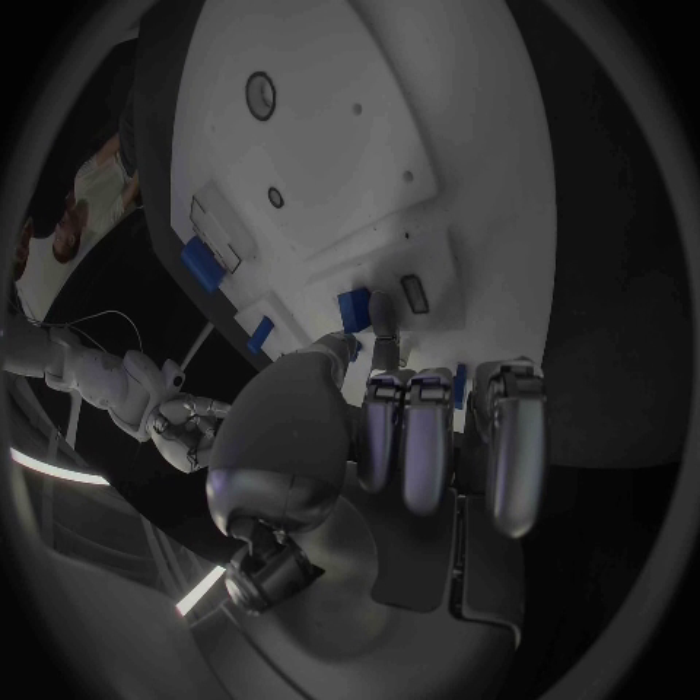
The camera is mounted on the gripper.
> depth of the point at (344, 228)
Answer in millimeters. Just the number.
105
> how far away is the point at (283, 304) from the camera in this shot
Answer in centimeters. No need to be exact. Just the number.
22
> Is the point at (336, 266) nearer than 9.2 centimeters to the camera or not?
No
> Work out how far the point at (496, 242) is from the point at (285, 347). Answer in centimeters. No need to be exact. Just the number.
26
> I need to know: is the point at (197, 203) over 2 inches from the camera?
Yes
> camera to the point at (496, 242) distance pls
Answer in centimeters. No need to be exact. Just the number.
8
